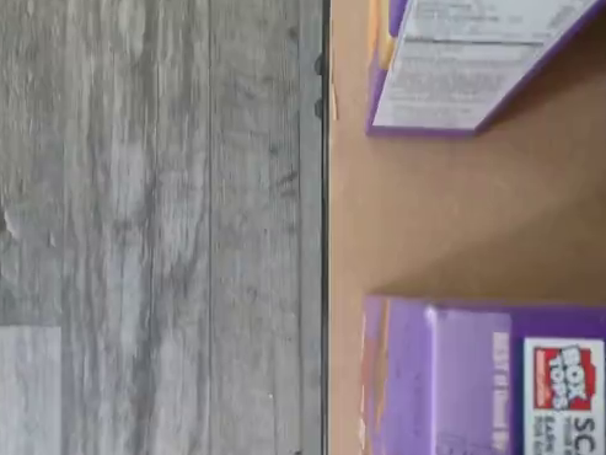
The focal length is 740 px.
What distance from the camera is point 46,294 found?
39.0cm

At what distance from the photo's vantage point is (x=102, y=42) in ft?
1.312

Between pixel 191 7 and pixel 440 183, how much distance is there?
17.3 cm

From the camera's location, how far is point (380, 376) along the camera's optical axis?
0.199 metres

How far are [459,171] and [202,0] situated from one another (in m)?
0.174

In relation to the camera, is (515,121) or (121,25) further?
(121,25)

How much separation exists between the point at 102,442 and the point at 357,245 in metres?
0.175

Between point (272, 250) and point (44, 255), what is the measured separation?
0.117 metres

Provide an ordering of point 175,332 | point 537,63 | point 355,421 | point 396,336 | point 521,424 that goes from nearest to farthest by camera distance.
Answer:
1. point 521,424
2. point 396,336
3. point 537,63
4. point 355,421
5. point 175,332

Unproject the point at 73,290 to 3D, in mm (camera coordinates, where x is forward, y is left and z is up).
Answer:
(390, 119, -33)

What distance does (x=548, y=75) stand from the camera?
0.320 meters

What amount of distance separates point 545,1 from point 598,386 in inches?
3.58

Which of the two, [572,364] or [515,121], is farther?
[515,121]

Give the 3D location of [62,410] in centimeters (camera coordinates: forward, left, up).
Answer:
(38.6, 12.4, -9.4)

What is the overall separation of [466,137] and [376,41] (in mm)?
98

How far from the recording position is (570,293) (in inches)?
12.34

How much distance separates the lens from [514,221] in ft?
1.039

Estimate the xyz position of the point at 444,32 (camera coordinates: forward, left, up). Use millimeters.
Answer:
(188, -36, 49)

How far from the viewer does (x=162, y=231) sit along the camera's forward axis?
0.392m

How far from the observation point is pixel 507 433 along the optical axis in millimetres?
114

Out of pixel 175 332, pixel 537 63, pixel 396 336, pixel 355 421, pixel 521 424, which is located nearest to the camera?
pixel 521 424

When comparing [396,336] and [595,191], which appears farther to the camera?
[595,191]

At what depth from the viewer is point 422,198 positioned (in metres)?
0.319
